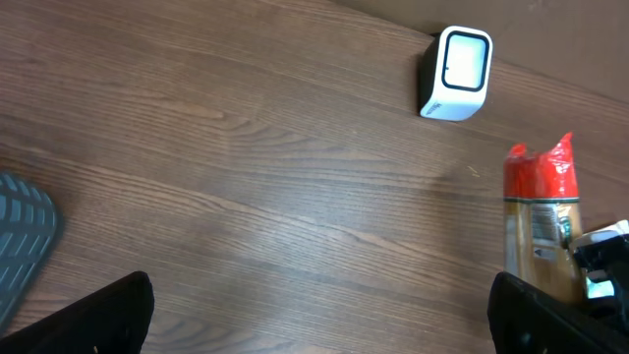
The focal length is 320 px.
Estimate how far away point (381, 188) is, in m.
0.489
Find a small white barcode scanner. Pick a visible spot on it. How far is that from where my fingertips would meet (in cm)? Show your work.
Where the fingertips would meet: at (313, 291), depth ≈ 9.5 cm
Small white barcode scanner: at (455, 64), depth ≈ 47.6 cm
Forward = object depth - fingertip depth = 47.6 - 9.5 = 38.1 cm
Right of the fingertips ≈ 20.9 cm
Down from the fingertips ≈ -20.4 cm
Straight-line distance = sqrt(forward^2 + right^2 + down^2) = sqrt(38.1^2 + 20.9^2 + (-20.4)^2) = 48.0 cm
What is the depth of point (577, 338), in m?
0.061
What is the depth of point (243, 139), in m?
0.464
